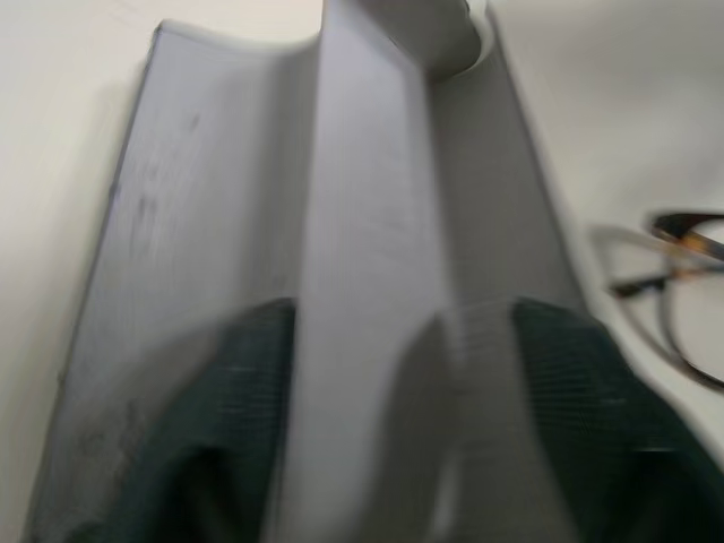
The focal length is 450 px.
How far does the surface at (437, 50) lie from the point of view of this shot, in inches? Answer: It's 6.0 inches away.
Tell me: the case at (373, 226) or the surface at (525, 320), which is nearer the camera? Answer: The surface at (525, 320) is nearer the lens.
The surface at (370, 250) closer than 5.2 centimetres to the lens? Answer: No
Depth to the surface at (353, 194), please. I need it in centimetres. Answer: It's roughly 11.7 centimetres from the lens.
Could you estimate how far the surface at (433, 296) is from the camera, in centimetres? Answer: That's 11.3 centimetres.
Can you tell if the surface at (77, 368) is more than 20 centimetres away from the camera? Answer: No
